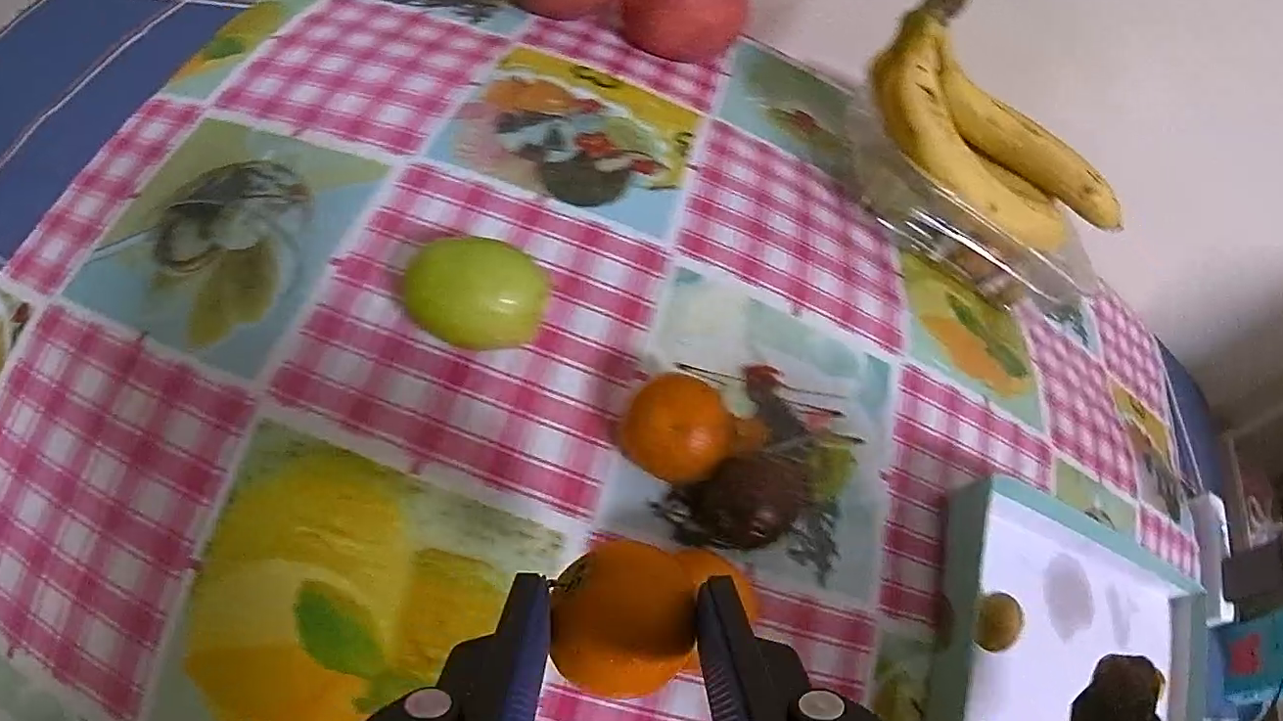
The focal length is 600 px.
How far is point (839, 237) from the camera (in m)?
0.290
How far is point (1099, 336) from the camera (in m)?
0.375
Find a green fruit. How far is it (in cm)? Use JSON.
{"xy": [478, 292], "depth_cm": 18.4}
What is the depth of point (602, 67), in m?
0.298
